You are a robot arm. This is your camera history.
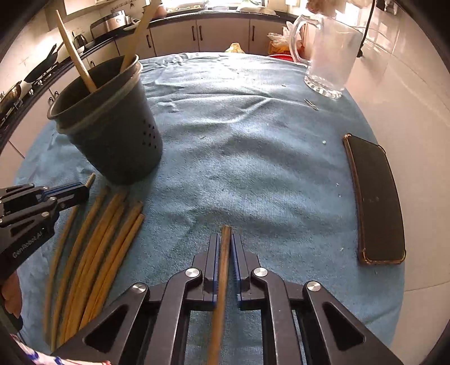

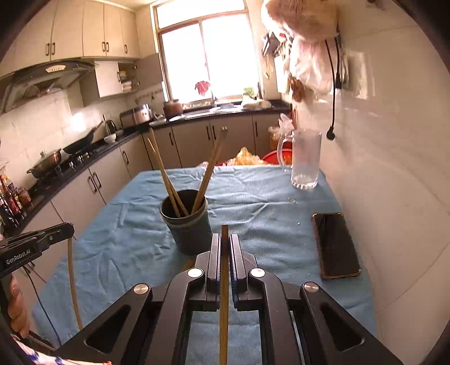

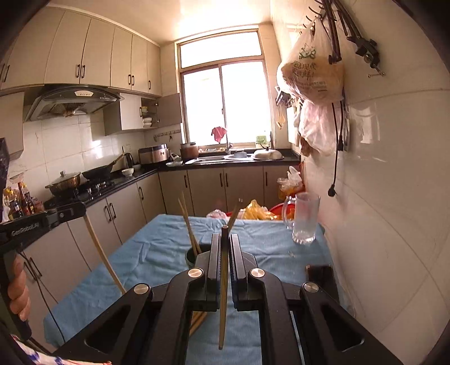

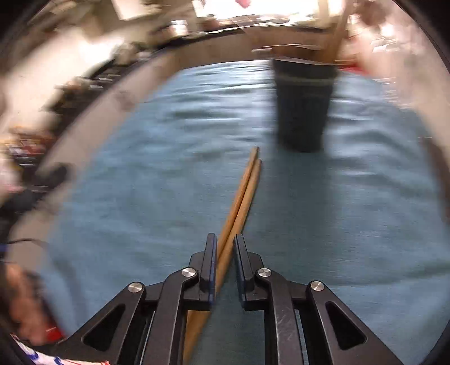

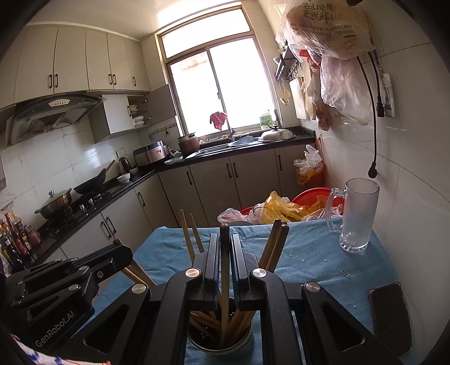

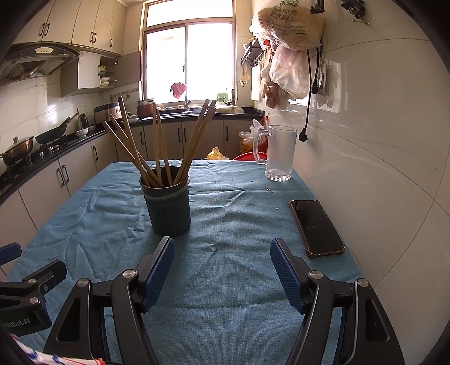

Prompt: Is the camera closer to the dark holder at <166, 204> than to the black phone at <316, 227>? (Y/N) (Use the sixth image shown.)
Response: Y

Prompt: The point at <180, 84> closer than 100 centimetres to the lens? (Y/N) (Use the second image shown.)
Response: N

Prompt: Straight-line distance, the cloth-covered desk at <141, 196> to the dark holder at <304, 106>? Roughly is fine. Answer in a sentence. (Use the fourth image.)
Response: My estimate is 20 centimetres.

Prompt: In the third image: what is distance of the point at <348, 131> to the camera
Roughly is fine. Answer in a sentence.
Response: It's 46 centimetres away.

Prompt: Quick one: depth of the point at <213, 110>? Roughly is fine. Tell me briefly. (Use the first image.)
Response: Depth: 20 centimetres.

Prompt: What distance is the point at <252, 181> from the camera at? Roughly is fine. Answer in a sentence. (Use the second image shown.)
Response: I'd estimate 51 centimetres.

